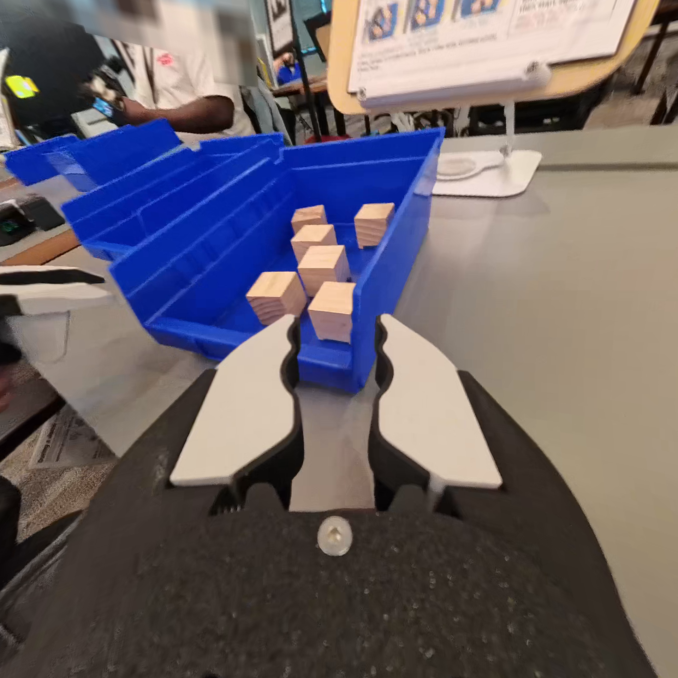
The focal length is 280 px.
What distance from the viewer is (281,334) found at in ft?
0.358

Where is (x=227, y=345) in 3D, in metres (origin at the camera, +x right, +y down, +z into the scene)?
(-0.082, 0.005, 0.211)

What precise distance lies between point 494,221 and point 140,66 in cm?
150.4

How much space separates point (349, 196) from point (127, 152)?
0.787m

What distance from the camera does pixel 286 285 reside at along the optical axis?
26.6 cm

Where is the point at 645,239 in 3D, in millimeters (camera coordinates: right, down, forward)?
(296, -96, 275)

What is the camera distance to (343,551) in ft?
0.163

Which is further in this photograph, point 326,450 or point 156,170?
point 156,170

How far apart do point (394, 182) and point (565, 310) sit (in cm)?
23.6

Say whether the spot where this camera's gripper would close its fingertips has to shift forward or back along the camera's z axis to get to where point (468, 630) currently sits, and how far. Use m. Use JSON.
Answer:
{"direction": "back", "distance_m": 0.104}

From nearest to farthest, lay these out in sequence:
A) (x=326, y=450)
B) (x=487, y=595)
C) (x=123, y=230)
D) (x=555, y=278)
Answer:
(x=487, y=595) → (x=326, y=450) → (x=555, y=278) → (x=123, y=230)

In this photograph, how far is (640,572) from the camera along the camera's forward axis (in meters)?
0.128

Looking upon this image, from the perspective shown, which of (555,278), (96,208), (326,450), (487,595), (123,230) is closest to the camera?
(487,595)

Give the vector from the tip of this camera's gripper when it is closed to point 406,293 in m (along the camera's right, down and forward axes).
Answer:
(0.070, -0.037, 0.147)

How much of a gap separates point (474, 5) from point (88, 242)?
1.891 ft

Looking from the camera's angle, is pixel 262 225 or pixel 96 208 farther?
pixel 96 208

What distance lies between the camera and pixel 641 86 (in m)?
2.629

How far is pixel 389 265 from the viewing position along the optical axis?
0.667 feet

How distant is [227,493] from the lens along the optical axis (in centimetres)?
6.2

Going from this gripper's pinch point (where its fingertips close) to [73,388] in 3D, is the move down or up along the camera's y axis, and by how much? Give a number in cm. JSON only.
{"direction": "down", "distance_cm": 6.0}

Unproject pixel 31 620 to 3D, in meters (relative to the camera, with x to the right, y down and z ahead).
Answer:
(-0.224, 0.205, 0.207)

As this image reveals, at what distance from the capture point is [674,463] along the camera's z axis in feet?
0.501

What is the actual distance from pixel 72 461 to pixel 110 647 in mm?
776

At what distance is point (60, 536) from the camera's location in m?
0.270

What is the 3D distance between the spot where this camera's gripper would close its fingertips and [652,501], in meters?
0.184

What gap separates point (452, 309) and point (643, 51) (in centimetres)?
566.7
